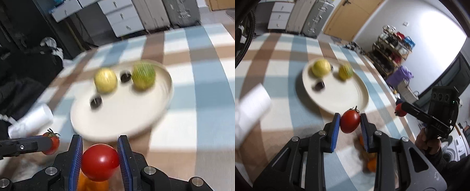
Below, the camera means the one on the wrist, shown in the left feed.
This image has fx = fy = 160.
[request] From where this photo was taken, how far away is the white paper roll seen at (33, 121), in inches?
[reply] 13.9 in
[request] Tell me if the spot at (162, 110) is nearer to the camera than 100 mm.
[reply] no
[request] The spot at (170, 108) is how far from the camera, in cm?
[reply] 25.9 cm
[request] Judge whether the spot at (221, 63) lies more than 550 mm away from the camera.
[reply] no
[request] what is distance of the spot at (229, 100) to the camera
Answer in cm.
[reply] 21.3 cm
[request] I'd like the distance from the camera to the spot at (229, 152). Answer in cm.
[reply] 15.8 cm
